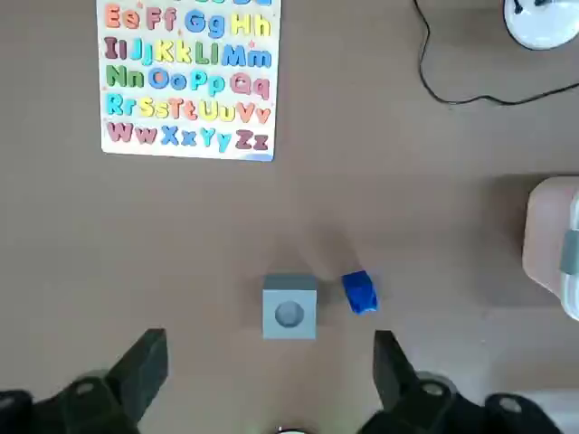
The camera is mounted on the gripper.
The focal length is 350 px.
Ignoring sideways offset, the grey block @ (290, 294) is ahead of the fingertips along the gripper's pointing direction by 42 cm.
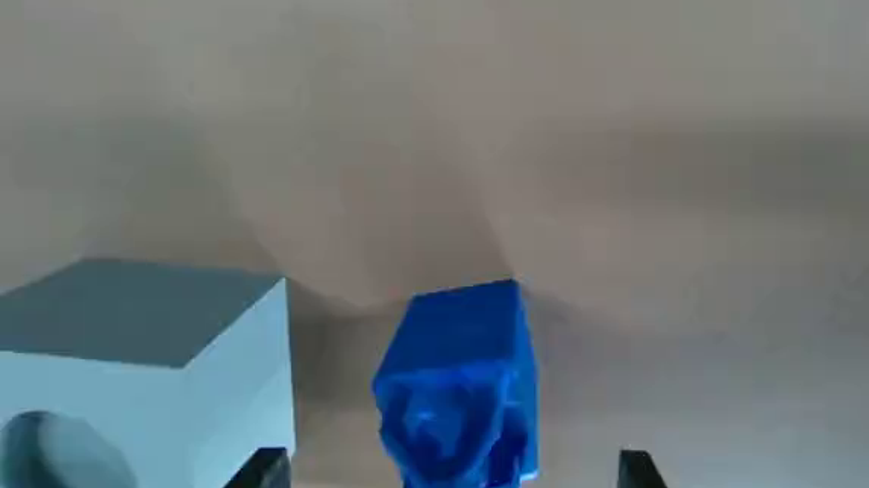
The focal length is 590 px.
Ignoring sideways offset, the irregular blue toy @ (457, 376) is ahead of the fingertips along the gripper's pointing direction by 3 cm.
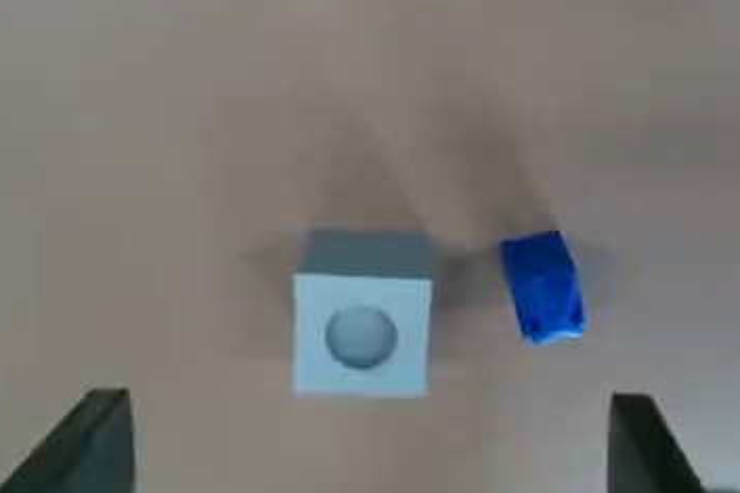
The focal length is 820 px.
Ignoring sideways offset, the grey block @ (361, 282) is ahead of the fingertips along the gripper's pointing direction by 37 cm.
